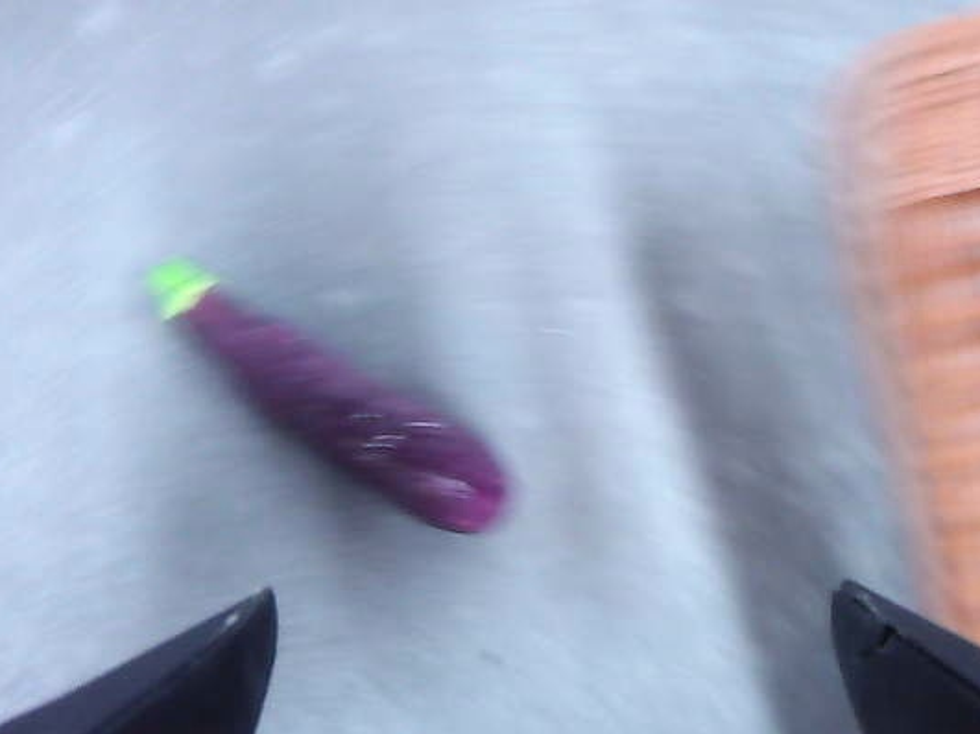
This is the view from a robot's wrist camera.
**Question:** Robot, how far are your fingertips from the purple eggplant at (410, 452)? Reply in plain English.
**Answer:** Straight-line range from the fingertips to the purple eggplant at (410, 452): 192 mm.

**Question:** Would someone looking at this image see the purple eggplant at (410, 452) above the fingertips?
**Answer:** Yes.

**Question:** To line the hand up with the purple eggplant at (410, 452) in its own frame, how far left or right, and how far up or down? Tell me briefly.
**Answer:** Shift 56 mm left and 42 mm down.

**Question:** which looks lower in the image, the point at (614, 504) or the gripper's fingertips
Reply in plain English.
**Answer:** In the image, the gripper's fingertips appear lower than the point at (614, 504).

